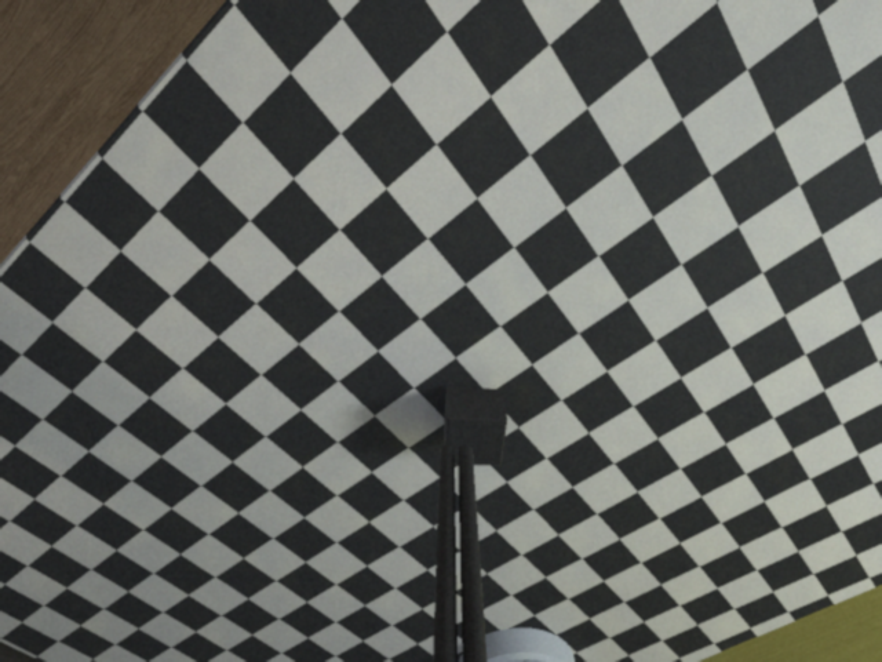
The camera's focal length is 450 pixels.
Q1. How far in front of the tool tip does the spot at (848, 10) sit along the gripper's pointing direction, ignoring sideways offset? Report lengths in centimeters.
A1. 12.1

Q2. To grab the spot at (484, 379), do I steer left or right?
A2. right

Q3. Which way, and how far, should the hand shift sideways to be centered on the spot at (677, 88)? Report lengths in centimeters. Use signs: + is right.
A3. +9.2

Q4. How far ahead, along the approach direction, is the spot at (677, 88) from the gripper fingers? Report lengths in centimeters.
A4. 11.9

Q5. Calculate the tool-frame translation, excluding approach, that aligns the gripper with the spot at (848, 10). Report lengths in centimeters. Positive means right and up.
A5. (+15.3, +12.0)

